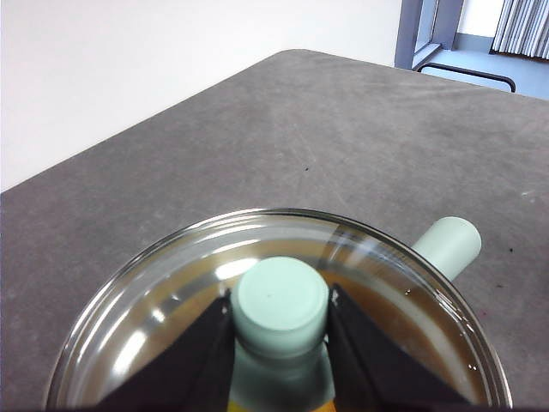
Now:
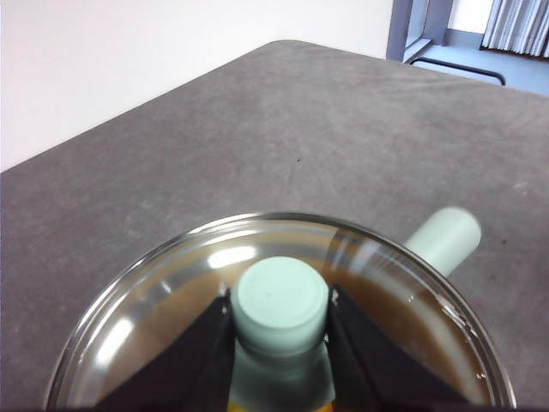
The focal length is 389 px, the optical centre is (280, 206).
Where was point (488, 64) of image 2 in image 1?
[498, 68]
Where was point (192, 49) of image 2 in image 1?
[202, 61]
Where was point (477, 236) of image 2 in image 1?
[478, 243]
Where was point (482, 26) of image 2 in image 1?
[492, 29]
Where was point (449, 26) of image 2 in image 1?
[459, 30]
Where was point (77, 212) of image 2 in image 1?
[92, 222]
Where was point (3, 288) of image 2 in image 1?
[21, 296]
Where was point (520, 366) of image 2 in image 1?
[526, 373]
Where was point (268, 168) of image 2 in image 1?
[276, 177]
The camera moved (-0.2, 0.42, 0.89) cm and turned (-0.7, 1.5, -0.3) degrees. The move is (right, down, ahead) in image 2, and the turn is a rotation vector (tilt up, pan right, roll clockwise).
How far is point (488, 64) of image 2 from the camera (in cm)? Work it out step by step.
In image 1: (498, 68)
Lens distortion: small
With the camera's turn undone = (498, 68) rotated by (0.7, -1.5, 0.3) degrees = (486, 66)
Disparity in x = 486 - 488 = -2 px, too small to triangulate
Estimated depth ≈ 266.5 cm
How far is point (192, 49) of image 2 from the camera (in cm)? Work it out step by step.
In image 1: (202, 61)
Lens distortion: small
With the camera's turn undone = (202, 61) rotated by (0.7, -1.5, 0.3) degrees = (192, 54)
Disparity in y = 54 - 49 = 5 px, too small to triangulate
Estimated depth ≈ 65.8 cm
